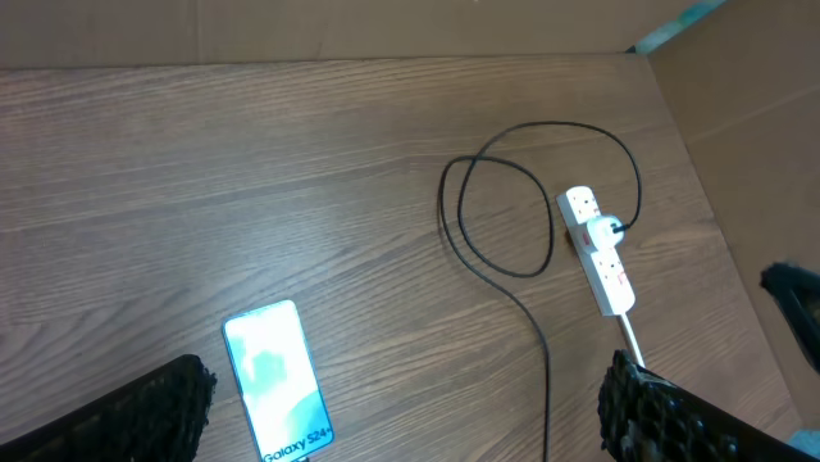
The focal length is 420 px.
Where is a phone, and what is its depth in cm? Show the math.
Pixel: (288, 419)
Edge pixels: (241, 395), (313, 373)
Span in pixels = √((313 - 241)² + (395 - 373)²) = 75 px
Real span ≈ 7.4 cm
Depth = focal length · real span / span in pixels = 420 · 7.4 / 75 = 41.4 cm
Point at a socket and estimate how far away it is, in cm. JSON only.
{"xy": [602, 263], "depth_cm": 65.3}
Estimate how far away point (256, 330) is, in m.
0.44
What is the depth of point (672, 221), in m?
0.80
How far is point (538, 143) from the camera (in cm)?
70.1
